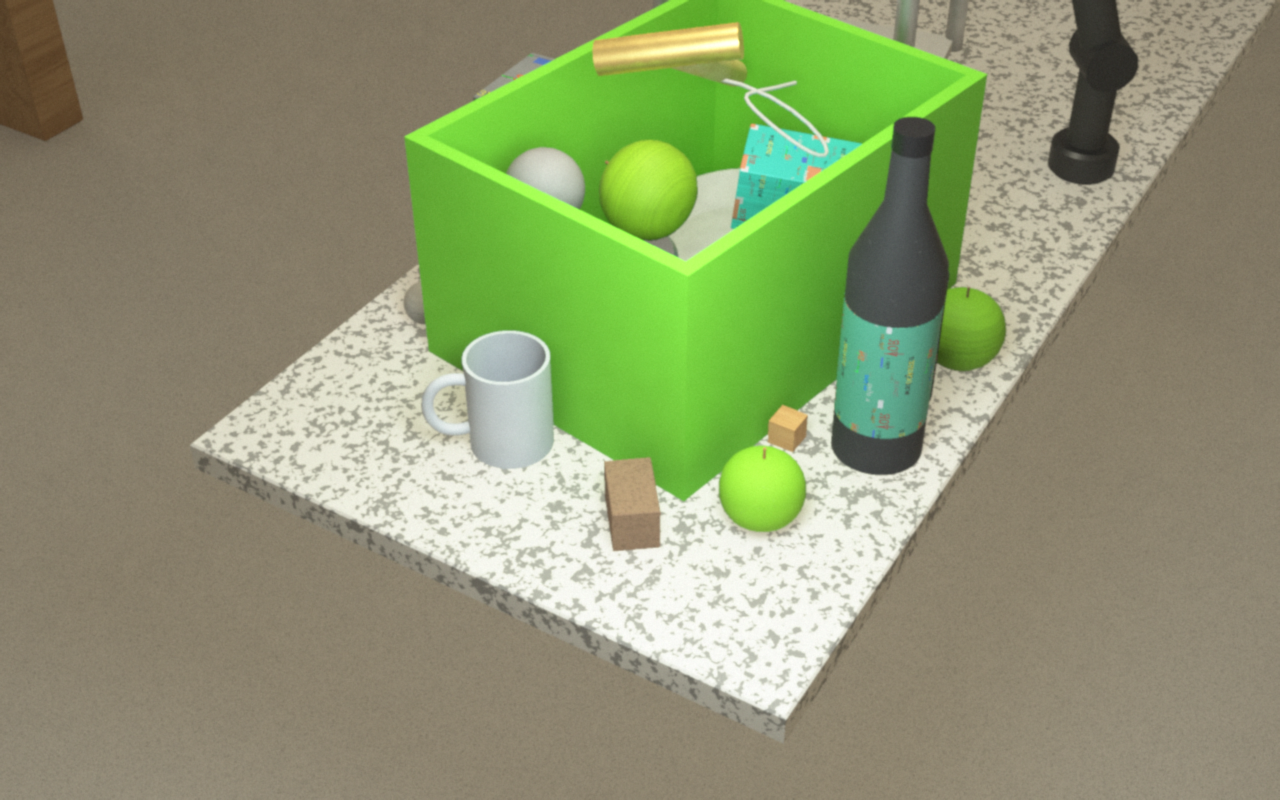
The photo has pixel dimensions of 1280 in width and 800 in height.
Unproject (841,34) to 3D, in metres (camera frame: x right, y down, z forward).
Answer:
(0.182, -0.330, 1.428)

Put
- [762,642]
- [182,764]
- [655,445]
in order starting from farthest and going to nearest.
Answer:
[182,764]
[655,445]
[762,642]

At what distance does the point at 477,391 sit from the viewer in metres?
1.256

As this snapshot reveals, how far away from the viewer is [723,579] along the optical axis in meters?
1.200

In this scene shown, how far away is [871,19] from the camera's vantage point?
6.328 ft

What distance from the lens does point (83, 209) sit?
304.9 centimetres

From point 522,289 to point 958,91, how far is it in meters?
0.406

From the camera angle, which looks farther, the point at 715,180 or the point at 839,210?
the point at 715,180

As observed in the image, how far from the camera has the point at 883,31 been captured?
1.873 m

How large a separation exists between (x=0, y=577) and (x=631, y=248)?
1506mm

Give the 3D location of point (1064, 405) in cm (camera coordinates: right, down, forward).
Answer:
(69.2, 0.9, 257.9)

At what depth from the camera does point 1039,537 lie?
2343 millimetres

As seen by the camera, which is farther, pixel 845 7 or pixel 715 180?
pixel 845 7

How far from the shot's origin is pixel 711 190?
1527 mm

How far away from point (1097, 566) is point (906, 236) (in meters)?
1.280

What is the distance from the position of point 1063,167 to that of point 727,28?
0.597 metres

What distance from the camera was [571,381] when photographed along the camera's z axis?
4.236 ft
